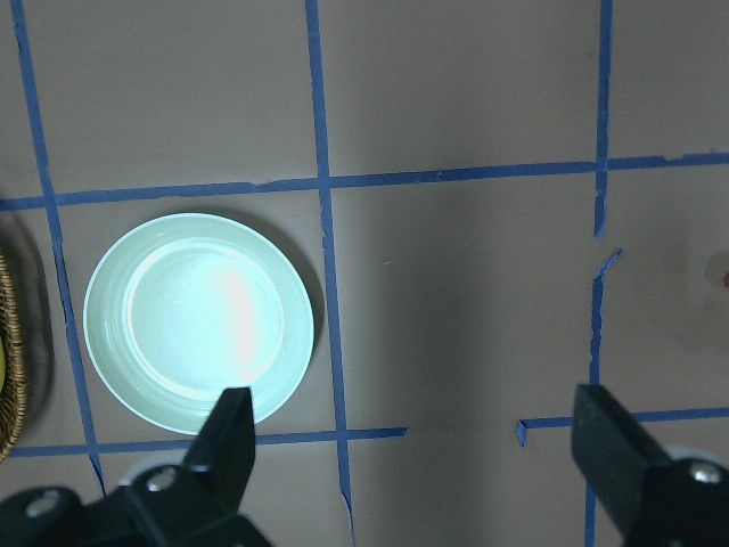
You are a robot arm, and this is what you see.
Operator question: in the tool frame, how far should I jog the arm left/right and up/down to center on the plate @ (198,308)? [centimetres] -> 17.5 centimetres left, then 6.0 centimetres down
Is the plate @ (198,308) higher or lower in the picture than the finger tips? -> higher
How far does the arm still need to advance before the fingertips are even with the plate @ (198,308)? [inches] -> 12.1 inches
